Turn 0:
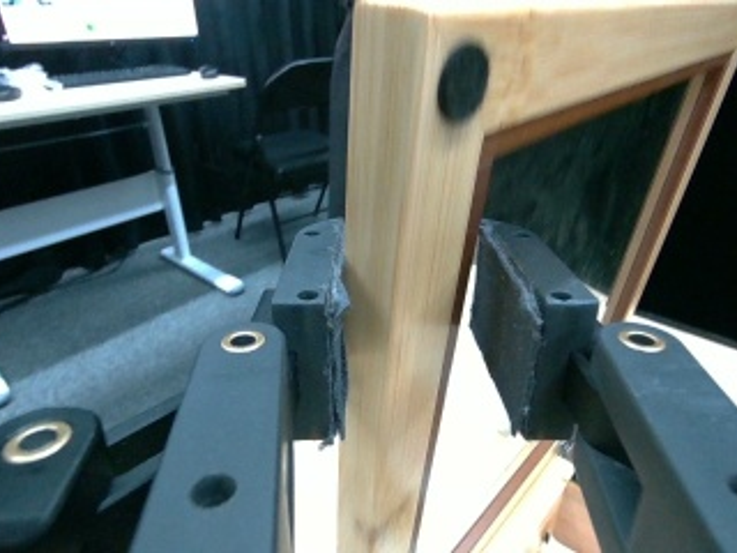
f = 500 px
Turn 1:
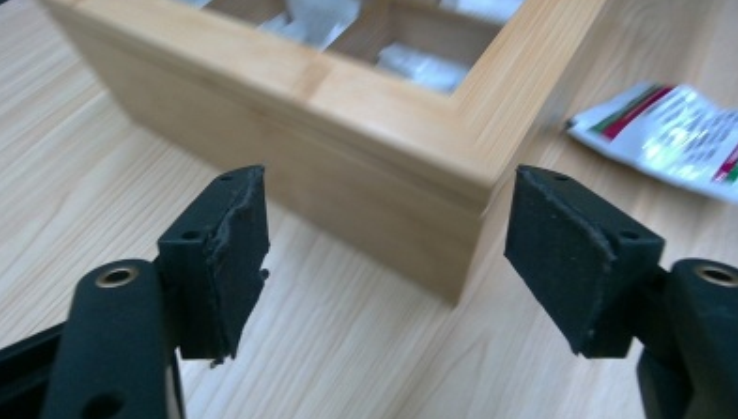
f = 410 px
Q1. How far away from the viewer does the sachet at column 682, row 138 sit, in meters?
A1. 0.20 m.

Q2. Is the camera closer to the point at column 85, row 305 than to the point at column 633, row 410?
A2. Yes.

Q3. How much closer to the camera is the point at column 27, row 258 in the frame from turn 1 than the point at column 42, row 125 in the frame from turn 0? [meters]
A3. 1.47 m.

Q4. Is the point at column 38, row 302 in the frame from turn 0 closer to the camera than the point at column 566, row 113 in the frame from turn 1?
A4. No.

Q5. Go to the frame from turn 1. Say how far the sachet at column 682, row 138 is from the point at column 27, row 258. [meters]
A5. 0.33 m.

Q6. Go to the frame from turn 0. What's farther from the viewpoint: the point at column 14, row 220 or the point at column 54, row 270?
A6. The point at column 54, row 270.

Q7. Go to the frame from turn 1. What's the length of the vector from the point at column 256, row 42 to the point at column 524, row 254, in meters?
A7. 0.12 m.

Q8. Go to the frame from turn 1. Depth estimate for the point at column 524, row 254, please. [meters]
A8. 0.10 m.

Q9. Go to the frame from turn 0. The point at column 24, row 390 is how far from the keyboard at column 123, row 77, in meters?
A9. 0.97 m.

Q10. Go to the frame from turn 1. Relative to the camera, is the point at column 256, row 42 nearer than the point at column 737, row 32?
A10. Yes.

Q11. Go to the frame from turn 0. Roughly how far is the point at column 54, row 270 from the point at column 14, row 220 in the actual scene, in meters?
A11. 0.33 m.

